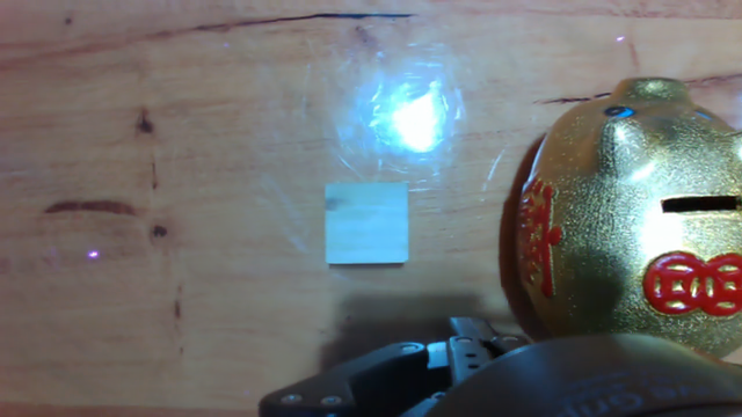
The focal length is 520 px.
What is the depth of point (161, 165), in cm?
36.1
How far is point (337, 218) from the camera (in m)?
0.313
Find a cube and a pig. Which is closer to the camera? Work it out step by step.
Cube: at (365, 222), depth ~ 31.3 cm
Pig: at (632, 214), depth ~ 24.5 cm
Comparison: 24.5 < 31.3
Answer: pig
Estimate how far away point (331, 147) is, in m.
0.360
